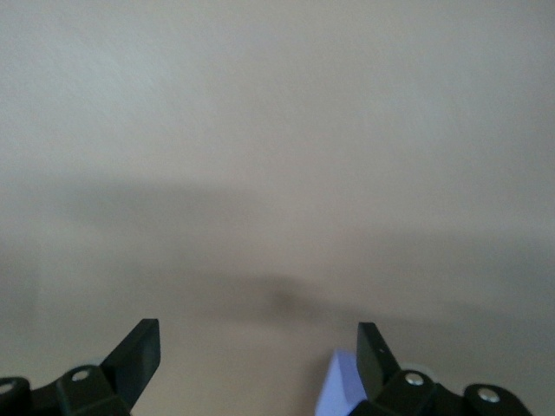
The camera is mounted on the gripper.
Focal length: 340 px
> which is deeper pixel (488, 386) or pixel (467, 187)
pixel (467, 187)
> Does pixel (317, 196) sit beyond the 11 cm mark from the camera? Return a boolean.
true
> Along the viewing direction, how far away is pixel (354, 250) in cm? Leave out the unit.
24.5
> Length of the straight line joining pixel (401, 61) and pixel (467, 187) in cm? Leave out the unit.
9.7
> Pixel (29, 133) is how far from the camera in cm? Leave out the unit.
25.3
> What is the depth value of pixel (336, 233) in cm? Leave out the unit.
24.4
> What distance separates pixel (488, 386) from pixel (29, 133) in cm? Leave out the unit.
31.6
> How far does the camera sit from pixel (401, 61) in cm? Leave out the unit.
22.2
